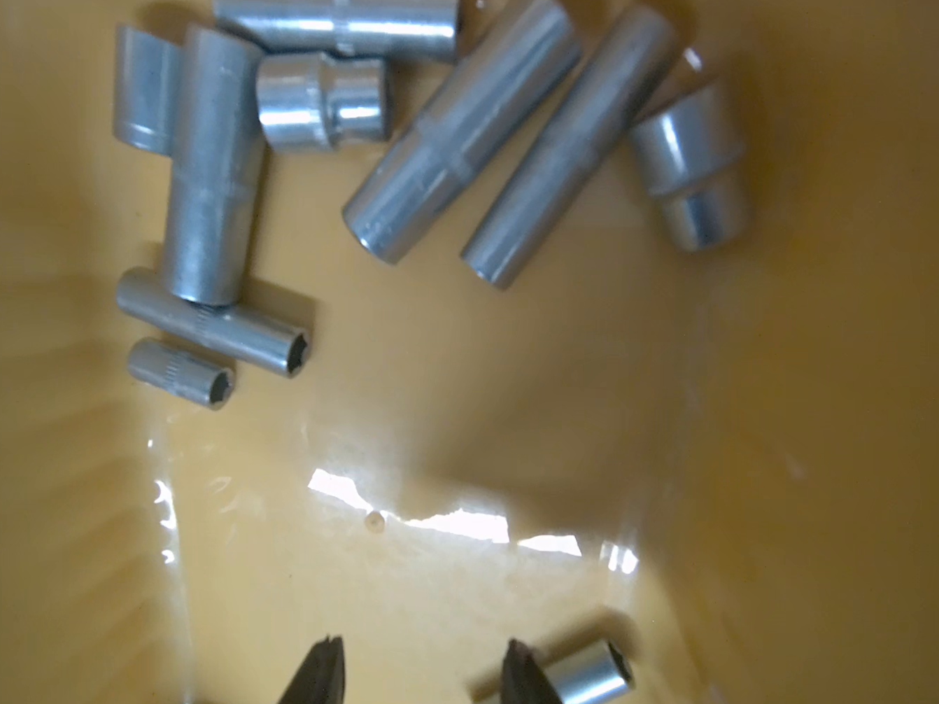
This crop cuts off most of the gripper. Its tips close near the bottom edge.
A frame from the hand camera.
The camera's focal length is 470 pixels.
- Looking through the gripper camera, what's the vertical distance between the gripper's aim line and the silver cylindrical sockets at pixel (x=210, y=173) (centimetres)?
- Up: 8 cm
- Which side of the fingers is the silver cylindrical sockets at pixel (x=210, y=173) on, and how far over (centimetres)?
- Left: 4 cm
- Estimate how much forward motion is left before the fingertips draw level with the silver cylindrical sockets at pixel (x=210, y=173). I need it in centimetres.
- 4 cm
